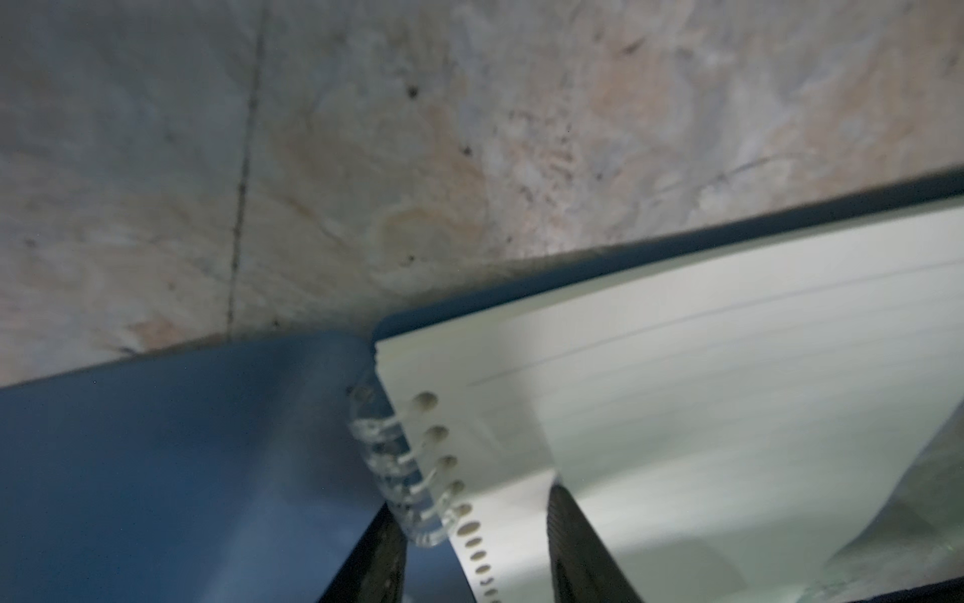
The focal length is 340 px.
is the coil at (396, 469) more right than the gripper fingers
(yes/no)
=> no
